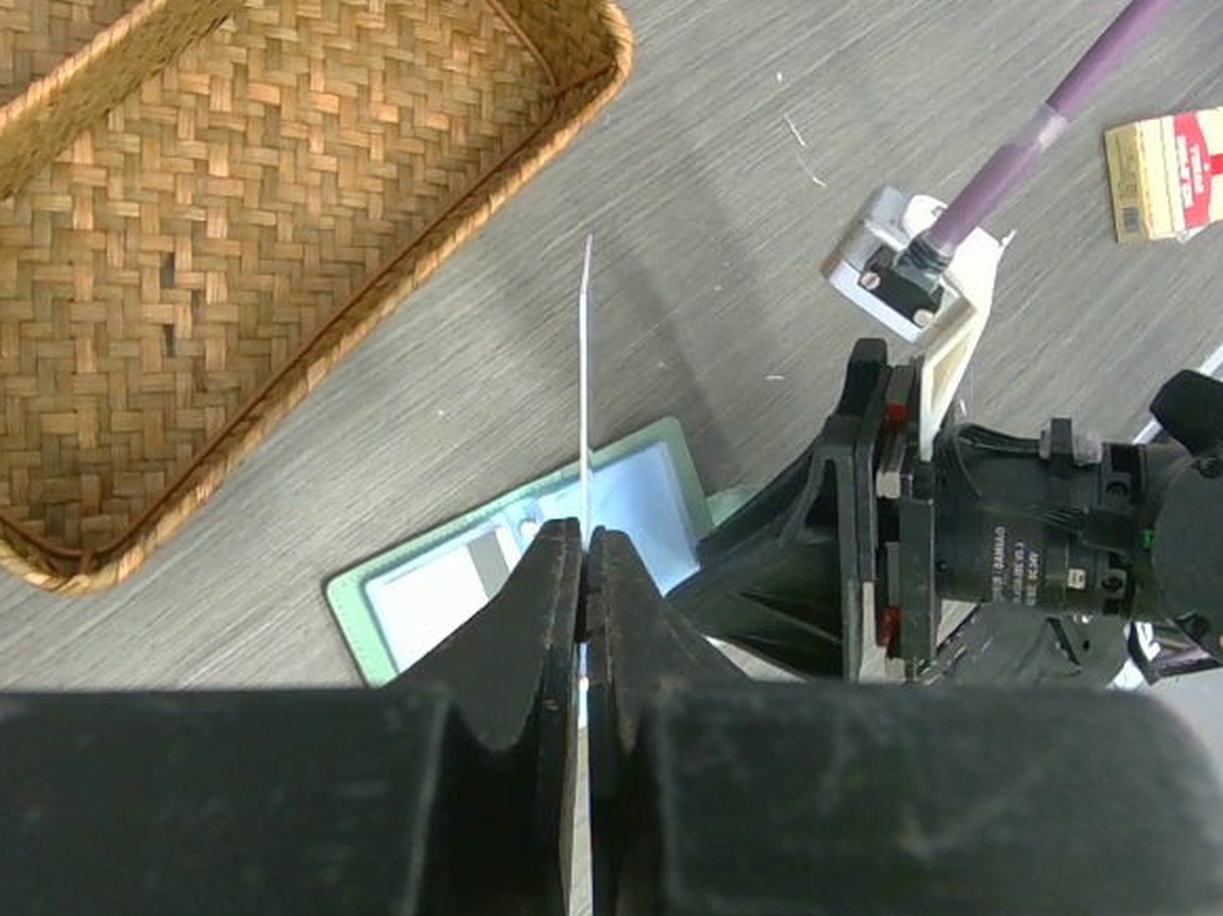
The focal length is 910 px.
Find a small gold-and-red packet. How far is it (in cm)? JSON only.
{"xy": [1171, 171], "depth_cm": 51.7}
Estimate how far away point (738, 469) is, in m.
0.41
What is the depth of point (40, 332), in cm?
28.6
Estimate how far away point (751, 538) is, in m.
0.34
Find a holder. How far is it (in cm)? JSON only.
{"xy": [429, 587], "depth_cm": 34.7}
